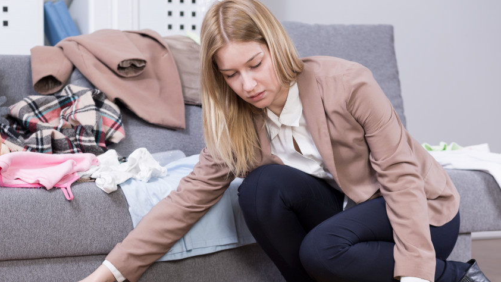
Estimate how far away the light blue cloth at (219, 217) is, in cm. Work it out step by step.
Edges: (128, 207), (242, 181)
Actual size: about 26.5 cm
Size in the image = sqrt((242 - 128)^2 + (207 - 181)^2) = 117 px
Focal length: about 1440 px
Depth = focal length * actual size / size in the image = 1440 * 26.5 / 117 = 326.2 cm
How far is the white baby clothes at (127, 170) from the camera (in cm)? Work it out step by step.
Edges: (81, 177), (152, 155)
Actual size: about 17.0 cm
Size in the image = sqrt((152 - 81)^2 + (177 - 155)^2) = 74 px
Depth = focal length * actual size / size in the image = 1440 * 17.0 / 74 = 330.8 cm
